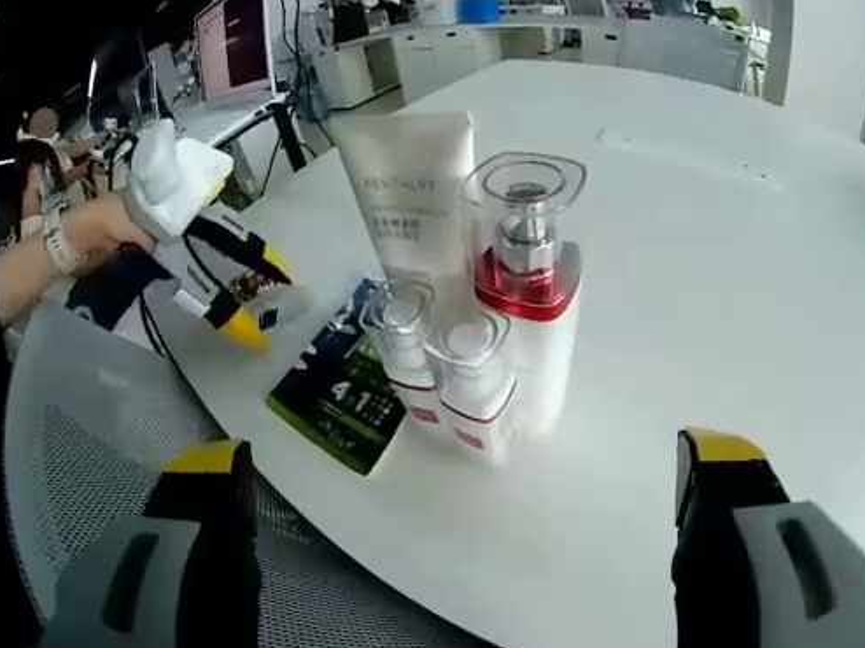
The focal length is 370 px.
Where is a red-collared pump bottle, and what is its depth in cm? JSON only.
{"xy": [527, 270], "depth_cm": 12.9}
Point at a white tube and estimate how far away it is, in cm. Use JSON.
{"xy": [407, 163], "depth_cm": 12.7}
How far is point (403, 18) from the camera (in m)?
3.282
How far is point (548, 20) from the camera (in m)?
2.131
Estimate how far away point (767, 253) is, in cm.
29.0
